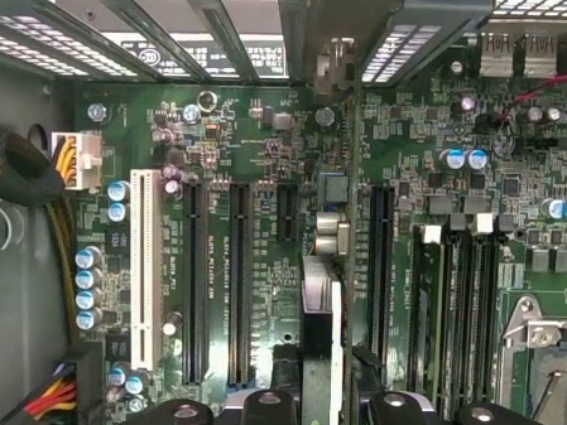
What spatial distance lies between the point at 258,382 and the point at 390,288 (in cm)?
7.3

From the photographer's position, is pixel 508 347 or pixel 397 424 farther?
pixel 508 347

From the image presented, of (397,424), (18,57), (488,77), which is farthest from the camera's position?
(488,77)

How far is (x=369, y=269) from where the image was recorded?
0.718 ft

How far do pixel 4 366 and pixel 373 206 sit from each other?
0.516 feet

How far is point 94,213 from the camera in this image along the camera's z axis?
8.75 inches

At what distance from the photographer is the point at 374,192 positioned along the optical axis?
0.215m

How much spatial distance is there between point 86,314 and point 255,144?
0.104 metres

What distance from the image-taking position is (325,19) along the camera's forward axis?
0.118 m

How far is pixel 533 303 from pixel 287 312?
0.361 feet

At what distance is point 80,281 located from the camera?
216 millimetres

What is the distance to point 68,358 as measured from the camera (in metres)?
0.210

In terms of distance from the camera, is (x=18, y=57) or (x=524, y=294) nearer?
(x=18, y=57)

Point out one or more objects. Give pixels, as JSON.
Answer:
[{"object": "gpu", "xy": [321, 326]}]

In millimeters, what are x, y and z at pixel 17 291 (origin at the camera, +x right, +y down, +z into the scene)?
(-102, 31, 193)

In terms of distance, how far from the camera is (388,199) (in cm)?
21.4

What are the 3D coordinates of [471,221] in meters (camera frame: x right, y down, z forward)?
(0.080, 0.004, 0.209)

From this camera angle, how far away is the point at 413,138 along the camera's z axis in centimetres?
21.5
